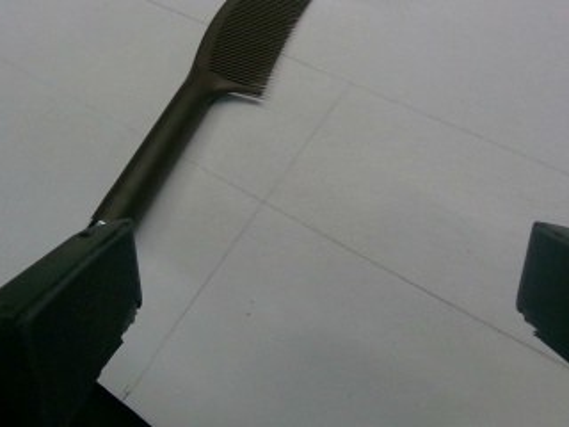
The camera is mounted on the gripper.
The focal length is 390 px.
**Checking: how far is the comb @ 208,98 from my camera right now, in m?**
0.220

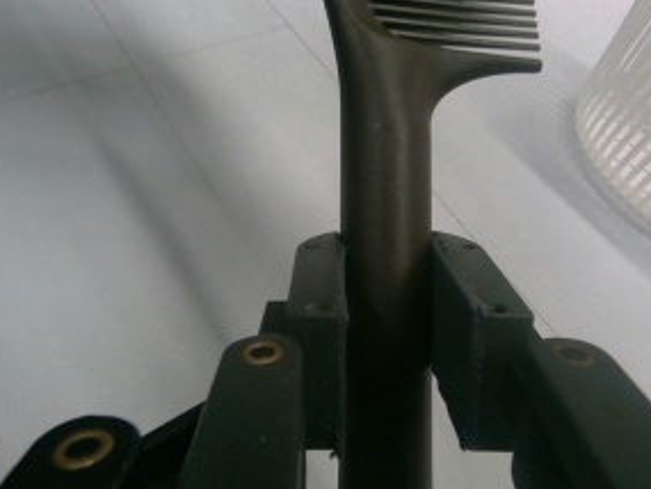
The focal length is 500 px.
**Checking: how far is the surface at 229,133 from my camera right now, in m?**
0.244

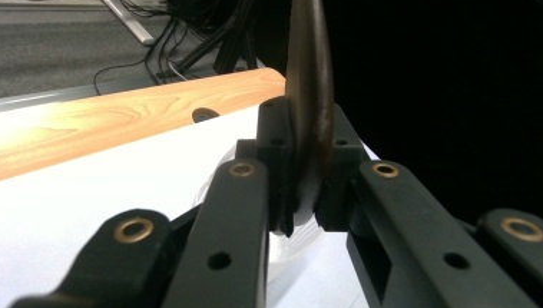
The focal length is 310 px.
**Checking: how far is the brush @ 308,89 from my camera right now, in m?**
0.078

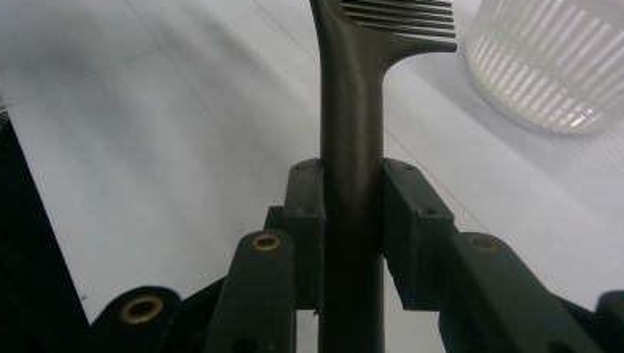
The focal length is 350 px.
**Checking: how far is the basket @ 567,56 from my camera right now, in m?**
0.196

